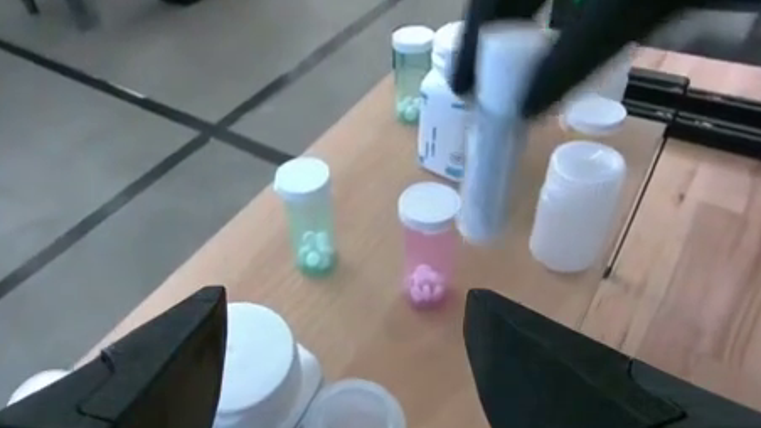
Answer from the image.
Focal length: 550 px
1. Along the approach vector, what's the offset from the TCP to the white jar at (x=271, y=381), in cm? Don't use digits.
four centimetres
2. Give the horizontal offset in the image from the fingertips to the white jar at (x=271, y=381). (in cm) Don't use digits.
left: two centimetres
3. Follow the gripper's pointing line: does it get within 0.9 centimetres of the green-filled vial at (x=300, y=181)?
no
